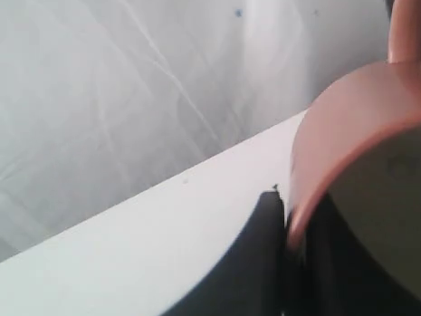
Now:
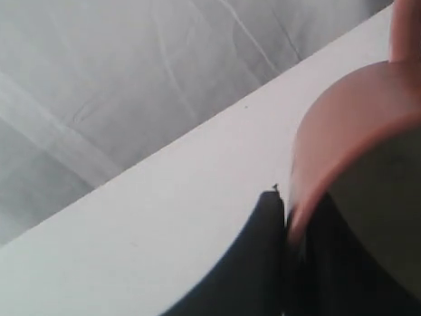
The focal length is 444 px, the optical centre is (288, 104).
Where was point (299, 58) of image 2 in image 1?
[241, 132]
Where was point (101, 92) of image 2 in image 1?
[31, 154]
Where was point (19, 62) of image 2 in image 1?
out of view
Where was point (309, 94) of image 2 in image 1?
[246, 176]
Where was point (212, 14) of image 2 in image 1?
[158, 85]
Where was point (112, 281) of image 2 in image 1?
out of view
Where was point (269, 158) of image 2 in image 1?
[200, 243]
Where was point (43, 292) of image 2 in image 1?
out of view
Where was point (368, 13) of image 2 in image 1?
[310, 95]
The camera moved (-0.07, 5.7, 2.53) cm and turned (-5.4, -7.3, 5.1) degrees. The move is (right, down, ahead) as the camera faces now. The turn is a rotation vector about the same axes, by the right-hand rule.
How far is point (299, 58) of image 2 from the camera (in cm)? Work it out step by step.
Same point in image 1: (241, 132)
Lens distortion: small
With the camera's turn undone = (241, 132) rotated by (5.4, 7.3, -5.1) degrees = (299, 92)
Disparity in y = 92 − 58 = 34 px
Pixels from centre = 92 − 104 = -12 px
Depth = (focal length × move down − pixels from centre × move ahead) / disparity = (444 × 5.7 − (-12) × 2.53) / 34 = (2530.8 − (-30.36)) / 34 = 2561.16 / 34 = 75.3 cm
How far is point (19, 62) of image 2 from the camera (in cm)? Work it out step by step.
Same point in image 1: out of view, so can't triangulate
Depth by eye ≈ 64.0 cm
